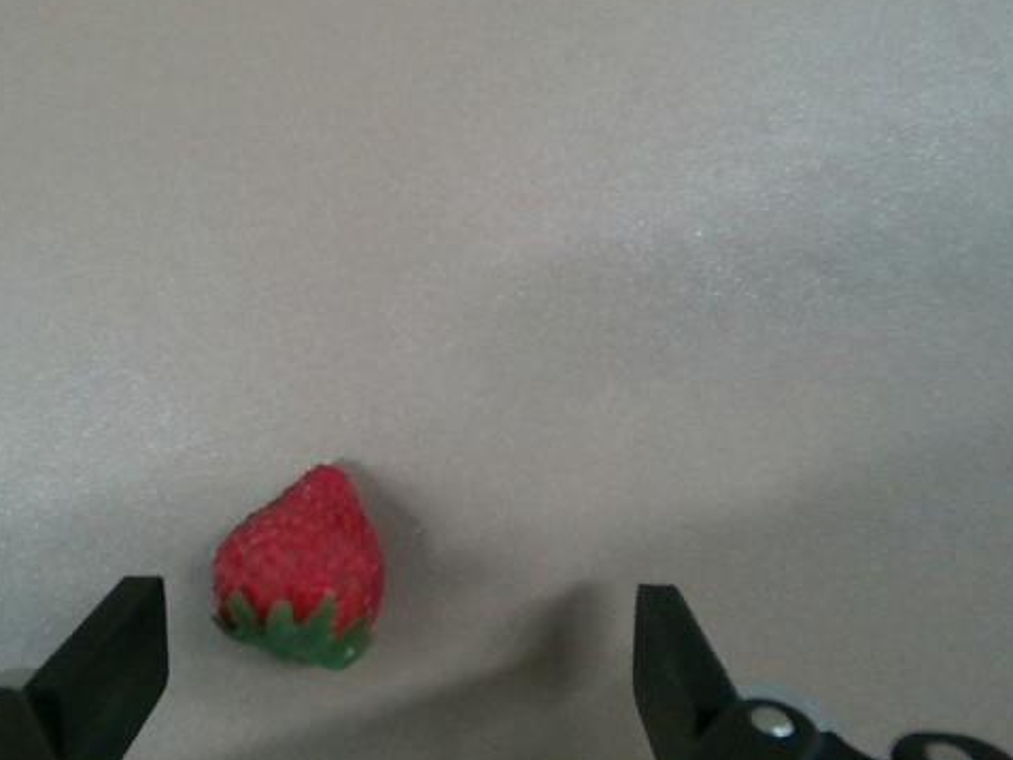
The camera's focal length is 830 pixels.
By my estimate, the red strawberry is 6 inches from the camera.
